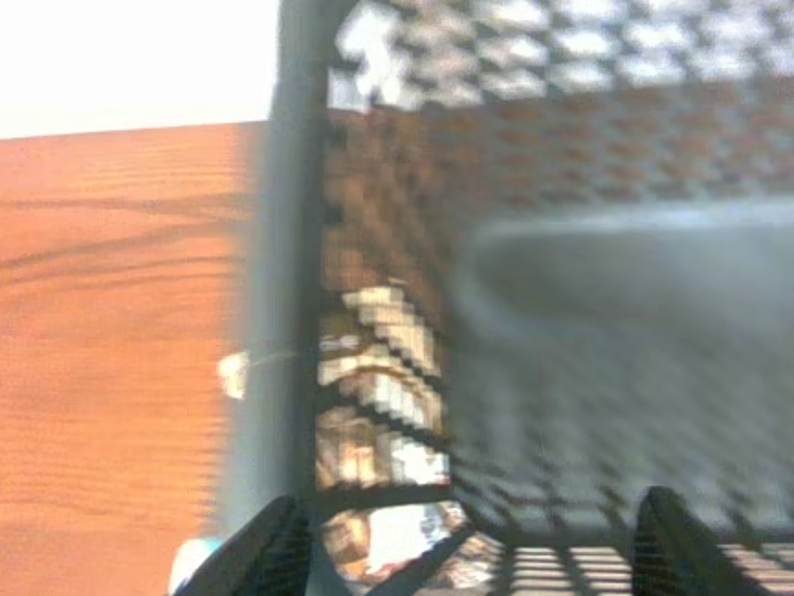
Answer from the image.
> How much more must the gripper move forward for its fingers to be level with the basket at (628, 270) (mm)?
About 318 millimeters
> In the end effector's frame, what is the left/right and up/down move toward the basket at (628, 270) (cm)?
Right 14.1 centimeters / down 8.2 centimeters
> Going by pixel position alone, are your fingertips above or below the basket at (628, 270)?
Below
